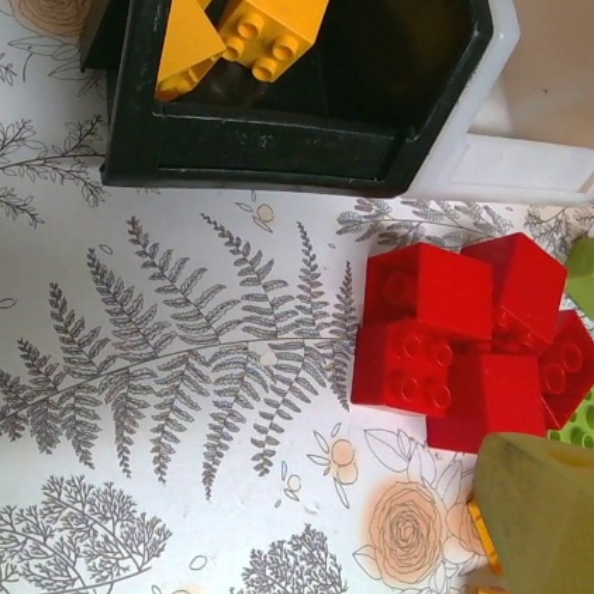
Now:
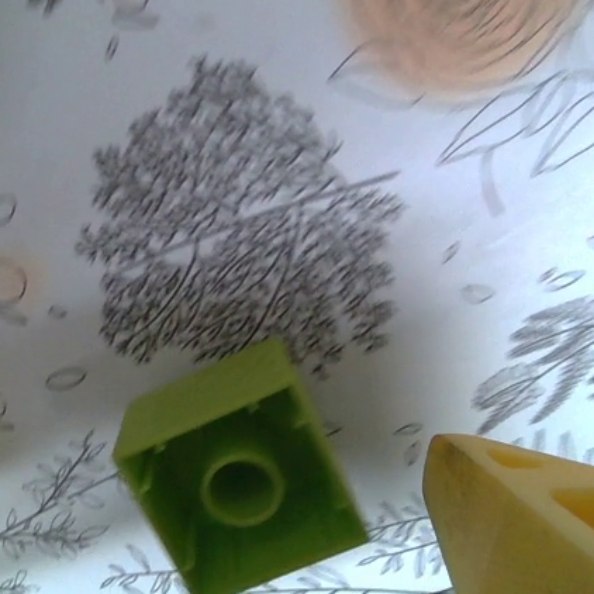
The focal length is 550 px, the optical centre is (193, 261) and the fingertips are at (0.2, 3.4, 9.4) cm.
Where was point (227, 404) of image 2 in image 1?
out of view
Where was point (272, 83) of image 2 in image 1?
[330, 548]
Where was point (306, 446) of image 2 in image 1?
out of view
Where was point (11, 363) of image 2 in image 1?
out of view
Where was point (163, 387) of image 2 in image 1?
out of view
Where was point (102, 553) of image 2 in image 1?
out of view
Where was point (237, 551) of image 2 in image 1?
out of view
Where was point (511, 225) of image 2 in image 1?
out of view
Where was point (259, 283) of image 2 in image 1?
out of view
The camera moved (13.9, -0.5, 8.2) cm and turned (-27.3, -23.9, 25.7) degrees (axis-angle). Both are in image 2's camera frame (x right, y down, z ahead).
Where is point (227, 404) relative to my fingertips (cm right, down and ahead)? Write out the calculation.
Match in image 1: out of view, so can't triangulate
Depth by eye ≈ 8.6 cm
Right of the camera = (x − centre x) × depth / focal length = (227 − 193) × 8.6 / 550 = 0.5 cm
Down from the camera = (y − centre y) × depth / focal length = (404 − 261) × 8.6 / 550 = 2.2 cm
Offset = (right, down, depth) − fingertips = (0.5, 2.2, 8.6) − (0.2, 3.4, 9.4) = (0.3, -1.2, -0.8) cm
Between the fingers? maybe
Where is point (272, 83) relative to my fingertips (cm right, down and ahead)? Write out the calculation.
Match in image 1: (330, 548)
Lens distortion: small
With the camera's turn undone = (330, 548) rotated by (27.3, 23.9, -25.7) degrees = (662, 147)
Disparity in x = 662 − 272 = 390 px
Pixels from centre = 662 − 193 = 469 px
Depth = (focal length × move right − pixels from centre × move ahead) / disparity = (550 × 13.9 − 469 × 8.2) / 390 = (7645 − 3845.8) / 390 = 3799.2 / 390 = 9.7 cm
Right of the camera = (x − centre x) × depth / focal length = (272 − 193) × 9.7 / 550 = 1.4 cm
Down from the camera = (y − centre y) × depth / focal length = (83 − 261) × 9.7 / 550 = -3.1 cm
Offset = (right, down, depth) − fingertips = (1.4, -3.1, 9.7) − (0.2, 3.4, 9.4) = (1.2, -6.5, 0.3) cm
Between the fingers? no
